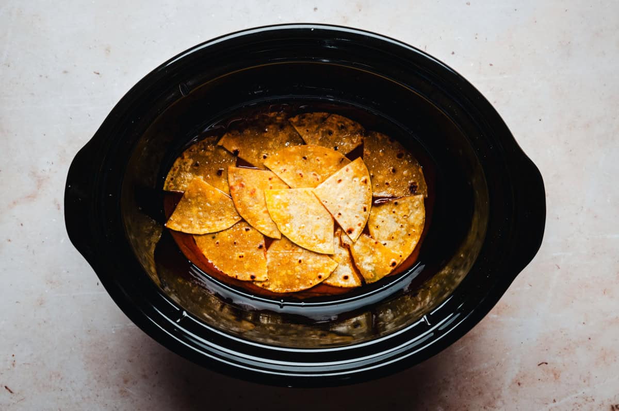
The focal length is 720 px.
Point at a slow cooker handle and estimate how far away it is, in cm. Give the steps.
Pixel: (527, 213)
Edges: (521, 271), (530, 159)
Size in pixels = √((530 − 521)² + (271 − 159)²) = 112 px
True size ≈ 8.7 cm
Distance from the camera = focal length × true size ÷ size in pixels = 720 × 8.7 ÷ 112 = 55.9 cm
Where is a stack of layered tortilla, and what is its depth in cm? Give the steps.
Pixel: (299, 201)
Edges: (164, 188), (424, 209)
Size in pixels = √((424 − 164)² + (209 − 188)²) = 261 px
True size ≈ 23.4 cm
Distance from the camera = focal length × true size ÷ size in pixels = 720 × 23.4 ÷ 261 = 64.6 cm
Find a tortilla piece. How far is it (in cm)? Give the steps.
Pixel: (305, 165)
Edges: (265, 165), (349, 161)
Size in pixels = √((349 − 265)² + (165 − 161)²) = 84 px
True size ≈ 7.7 cm
Distance from the camera = focal length × true size ÷ size in pixels = 720 × 7.7 ÷ 84 = 66.0 cm
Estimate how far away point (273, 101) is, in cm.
64.1
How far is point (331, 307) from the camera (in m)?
0.64
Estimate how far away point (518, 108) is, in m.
0.66
